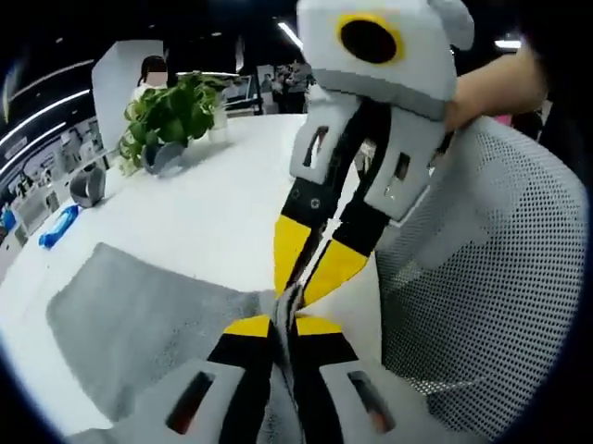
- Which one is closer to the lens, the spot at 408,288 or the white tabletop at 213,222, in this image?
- the spot at 408,288
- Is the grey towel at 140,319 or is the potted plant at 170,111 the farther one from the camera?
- the potted plant
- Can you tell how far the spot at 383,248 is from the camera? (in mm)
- 209mm
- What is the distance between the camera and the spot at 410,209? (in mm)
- 82mm
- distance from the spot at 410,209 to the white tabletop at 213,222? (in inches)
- 9.7in
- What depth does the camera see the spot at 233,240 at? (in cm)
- 23.2cm
